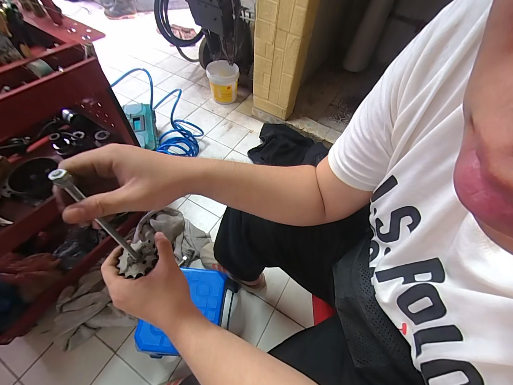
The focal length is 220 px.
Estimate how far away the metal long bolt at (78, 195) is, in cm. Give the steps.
Endpoints: (49, 173), (139, 258)
Physical size ~ 14.3 cm
Apparent size = sqrt((139 - 49)**2 + (258 - 173)**2) = 124 px
Depth = focal length * physical size / apparent size = 220 * 14.3 / 124 = 25.4 cm
